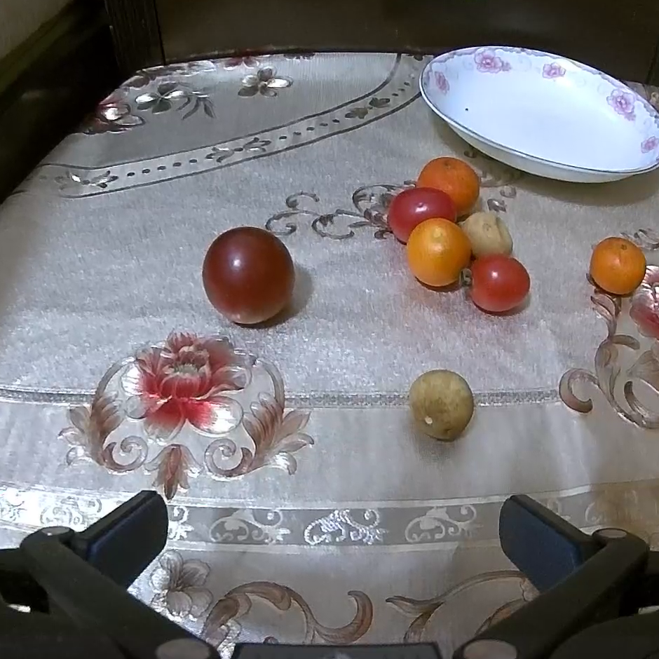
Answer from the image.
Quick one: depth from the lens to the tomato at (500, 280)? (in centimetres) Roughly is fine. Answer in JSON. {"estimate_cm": 23}
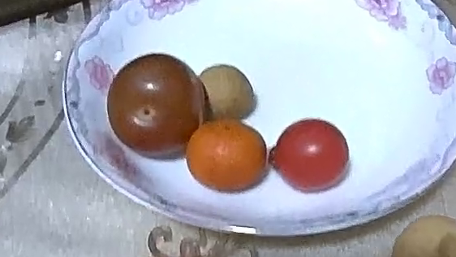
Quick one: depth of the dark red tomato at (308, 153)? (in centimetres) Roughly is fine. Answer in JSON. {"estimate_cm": 23}
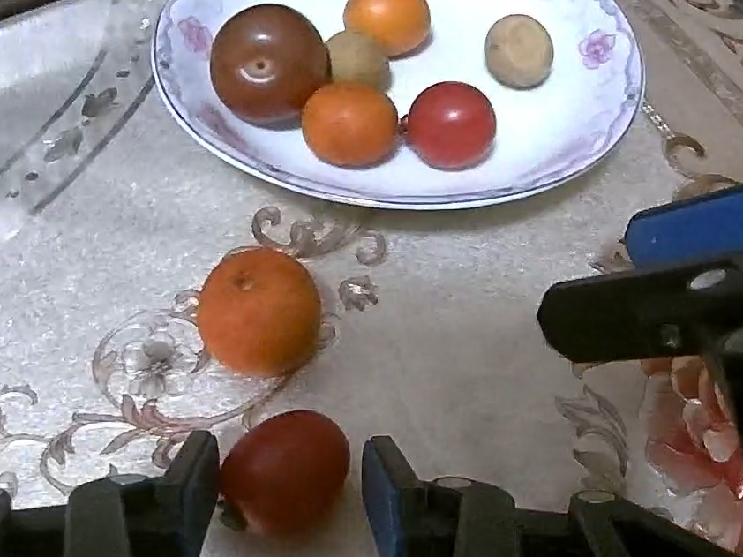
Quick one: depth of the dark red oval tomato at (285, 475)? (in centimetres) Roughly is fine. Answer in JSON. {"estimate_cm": 14}
